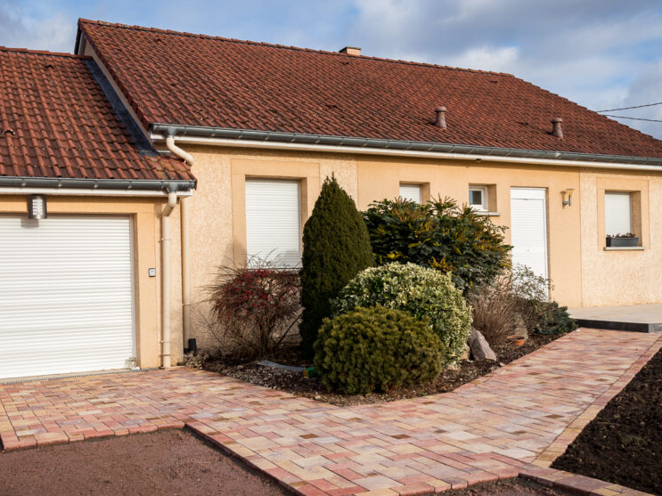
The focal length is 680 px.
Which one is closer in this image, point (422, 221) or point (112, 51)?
point (422, 221)

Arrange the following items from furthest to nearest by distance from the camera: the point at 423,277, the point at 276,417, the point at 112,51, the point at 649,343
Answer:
1. the point at 112,51
2. the point at 649,343
3. the point at 423,277
4. the point at 276,417

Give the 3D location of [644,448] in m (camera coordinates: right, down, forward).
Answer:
(2.29, 1.47, 5.05)

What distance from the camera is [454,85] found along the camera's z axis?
1697 cm

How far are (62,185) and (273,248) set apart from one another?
3694 mm

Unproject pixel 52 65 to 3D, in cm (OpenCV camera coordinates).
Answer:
(-527, -345, 1256)

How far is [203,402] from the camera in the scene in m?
7.16

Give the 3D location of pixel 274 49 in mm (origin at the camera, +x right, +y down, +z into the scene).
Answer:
(-1346, -4735, 16144)

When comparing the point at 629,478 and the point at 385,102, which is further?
the point at 385,102

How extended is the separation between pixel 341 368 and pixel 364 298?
127cm

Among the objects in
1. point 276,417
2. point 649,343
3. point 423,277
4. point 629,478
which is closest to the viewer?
point 629,478

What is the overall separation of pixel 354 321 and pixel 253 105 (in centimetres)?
561

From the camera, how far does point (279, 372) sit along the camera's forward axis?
29.2ft

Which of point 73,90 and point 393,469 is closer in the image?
point 393,469

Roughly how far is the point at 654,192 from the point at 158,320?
11.6m

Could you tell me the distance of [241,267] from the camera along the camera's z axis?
10583mm

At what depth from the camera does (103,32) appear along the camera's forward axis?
1367cm

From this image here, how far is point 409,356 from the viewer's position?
732 cm

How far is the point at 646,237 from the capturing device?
15.4 m

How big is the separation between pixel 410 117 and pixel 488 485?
9882 millimetres

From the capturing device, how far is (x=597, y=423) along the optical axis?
19.3 ft

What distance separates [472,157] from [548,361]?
16.1ft

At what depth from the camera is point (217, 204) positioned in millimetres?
10502
